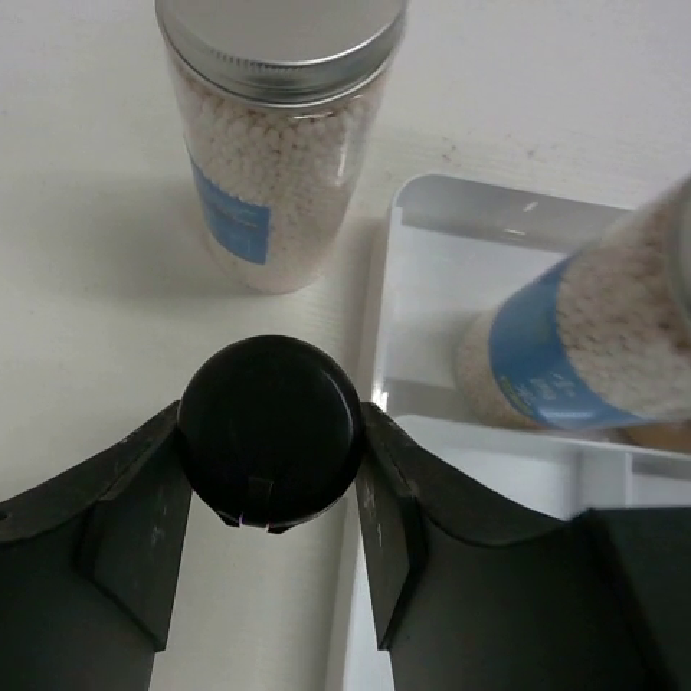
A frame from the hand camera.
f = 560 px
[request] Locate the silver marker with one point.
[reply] not visible
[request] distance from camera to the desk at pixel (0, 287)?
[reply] about 0.251 m
